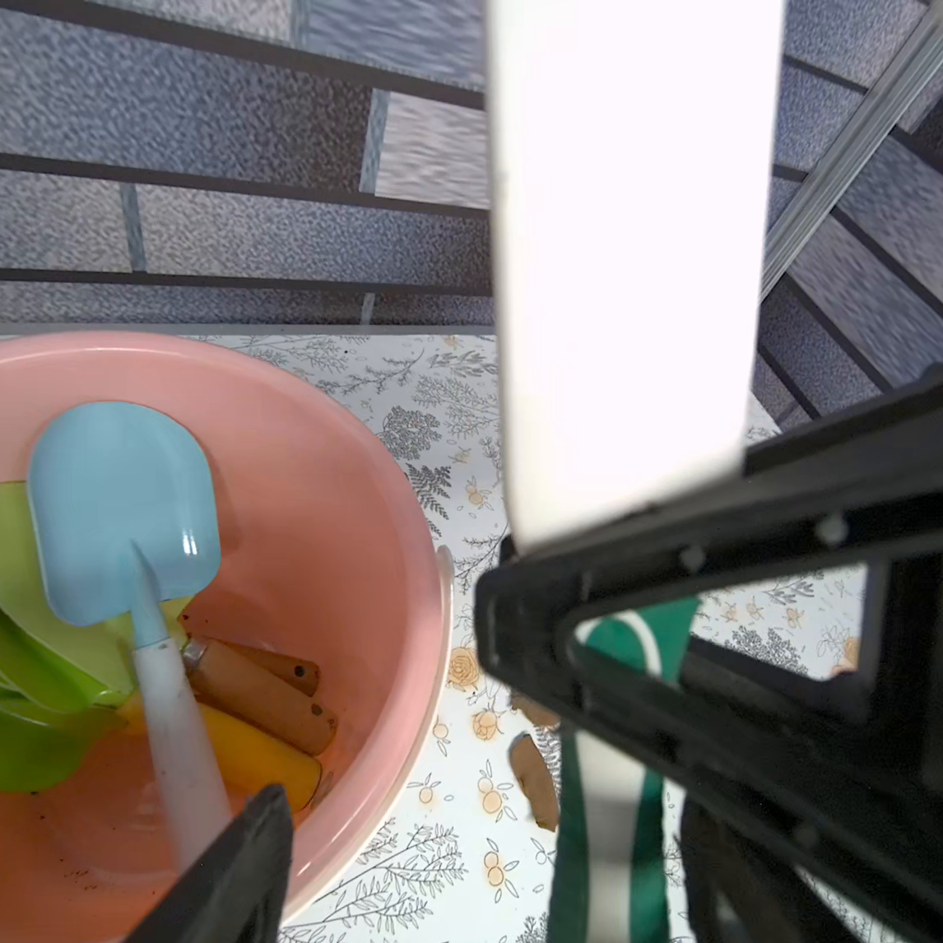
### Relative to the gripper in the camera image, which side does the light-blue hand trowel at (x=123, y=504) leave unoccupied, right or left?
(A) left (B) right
B

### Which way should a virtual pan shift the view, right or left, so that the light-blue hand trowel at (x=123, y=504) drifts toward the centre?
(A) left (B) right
A

